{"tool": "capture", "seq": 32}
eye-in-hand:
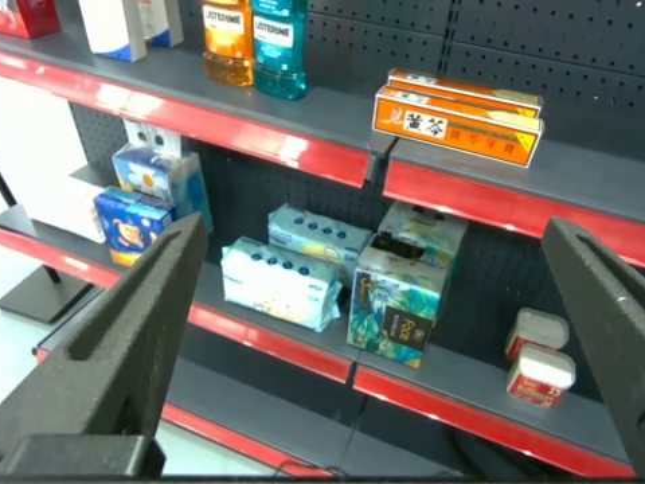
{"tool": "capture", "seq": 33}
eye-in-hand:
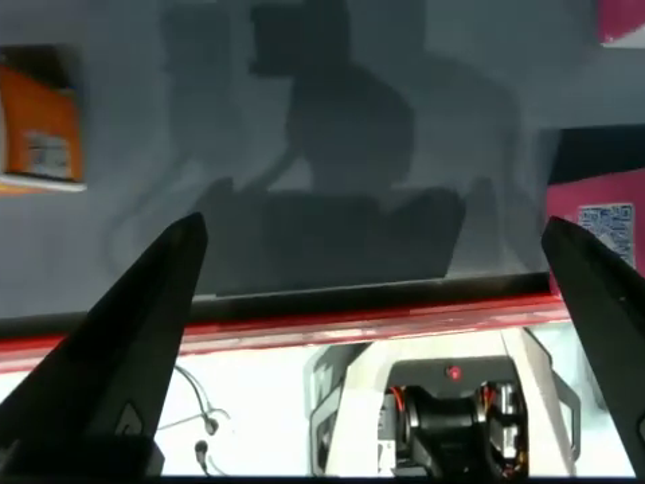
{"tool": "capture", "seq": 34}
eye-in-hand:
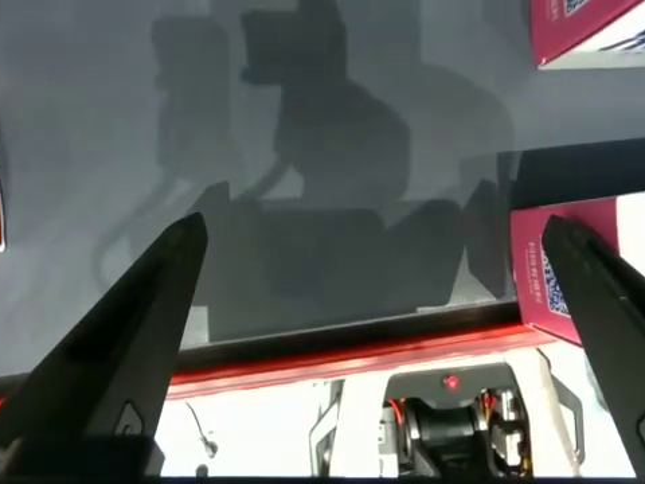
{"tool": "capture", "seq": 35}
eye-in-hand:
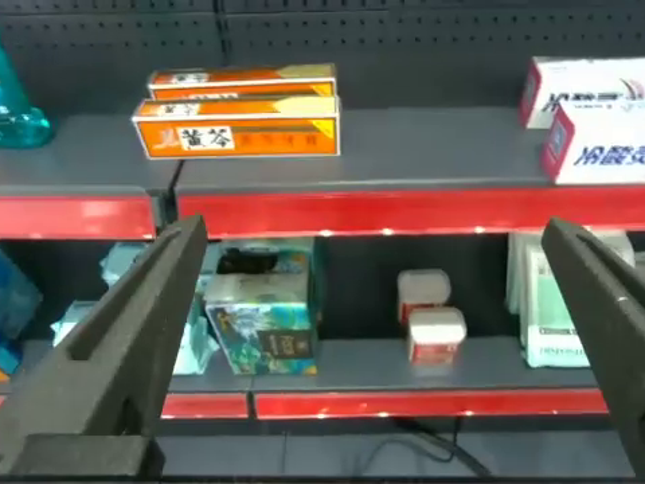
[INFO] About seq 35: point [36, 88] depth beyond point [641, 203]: 19.4 cm.
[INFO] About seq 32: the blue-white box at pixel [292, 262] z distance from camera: 76.8 cm.
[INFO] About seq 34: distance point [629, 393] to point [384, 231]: 9.5 cm.
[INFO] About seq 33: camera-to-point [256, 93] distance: 17.0 cm.
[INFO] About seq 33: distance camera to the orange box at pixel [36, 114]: 14.7 cm.
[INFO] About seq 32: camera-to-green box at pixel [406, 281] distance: 62.4 cm.
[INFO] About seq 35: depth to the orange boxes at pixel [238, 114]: 40.1 cm.
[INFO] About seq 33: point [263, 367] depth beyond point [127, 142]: 87.9 cm.
